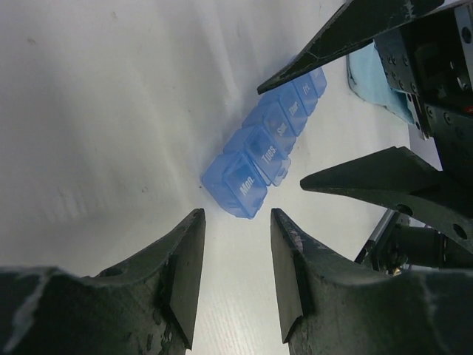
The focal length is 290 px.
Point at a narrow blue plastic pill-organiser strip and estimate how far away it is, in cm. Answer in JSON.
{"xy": [253, 163], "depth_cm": 18.7}
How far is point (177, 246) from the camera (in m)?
0.09
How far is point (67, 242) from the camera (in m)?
0.13
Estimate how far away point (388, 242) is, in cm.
44.2
